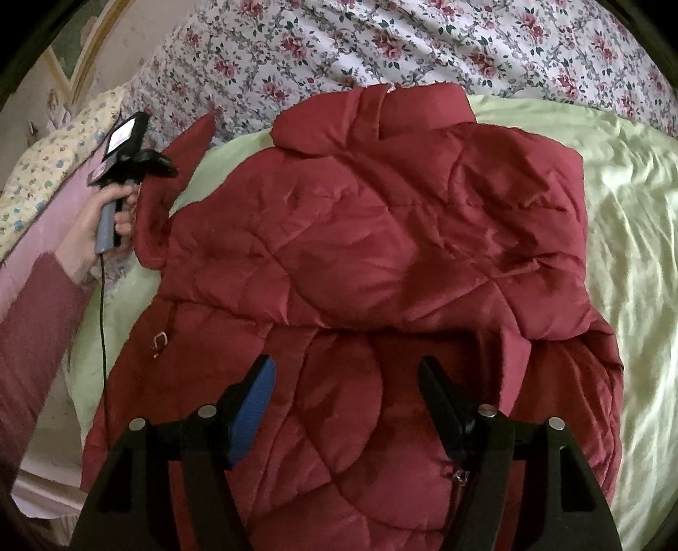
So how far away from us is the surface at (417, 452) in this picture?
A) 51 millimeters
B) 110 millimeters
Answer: B)
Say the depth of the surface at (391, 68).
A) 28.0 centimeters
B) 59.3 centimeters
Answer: A)
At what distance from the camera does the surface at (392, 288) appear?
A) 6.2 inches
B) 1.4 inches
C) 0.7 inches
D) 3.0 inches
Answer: A)
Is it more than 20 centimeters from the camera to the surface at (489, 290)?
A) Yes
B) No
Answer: B)
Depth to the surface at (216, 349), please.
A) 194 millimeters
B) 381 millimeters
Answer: A)
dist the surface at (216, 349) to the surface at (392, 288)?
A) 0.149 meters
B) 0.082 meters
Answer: A)
